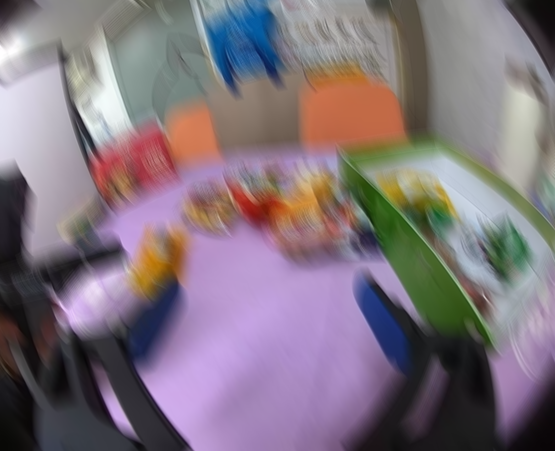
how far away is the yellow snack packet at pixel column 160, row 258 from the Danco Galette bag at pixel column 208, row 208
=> 10.6 centimeters
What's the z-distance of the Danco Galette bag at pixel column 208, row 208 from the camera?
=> 30.5 centimeters
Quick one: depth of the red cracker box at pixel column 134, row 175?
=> 47.4 centimeters
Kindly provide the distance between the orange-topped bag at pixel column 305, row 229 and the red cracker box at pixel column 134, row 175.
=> 48.7 centimeters
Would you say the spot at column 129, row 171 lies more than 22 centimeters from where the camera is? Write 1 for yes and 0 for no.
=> 1
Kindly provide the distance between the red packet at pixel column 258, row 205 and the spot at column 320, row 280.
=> 11.4 centimeters
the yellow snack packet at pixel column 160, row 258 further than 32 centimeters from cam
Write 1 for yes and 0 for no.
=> 0
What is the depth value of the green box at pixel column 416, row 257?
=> 13.9 centimeters
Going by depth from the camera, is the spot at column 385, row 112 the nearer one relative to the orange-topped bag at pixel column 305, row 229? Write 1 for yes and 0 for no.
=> 0
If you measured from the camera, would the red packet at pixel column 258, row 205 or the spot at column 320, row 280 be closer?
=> the spot at column 320, row 280
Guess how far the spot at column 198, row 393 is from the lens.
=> 13.0 centimeters
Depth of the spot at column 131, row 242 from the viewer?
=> 33.3 centimeters
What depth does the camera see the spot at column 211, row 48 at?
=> 73.5 centimeters
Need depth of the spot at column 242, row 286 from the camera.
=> 21.9 centimeters
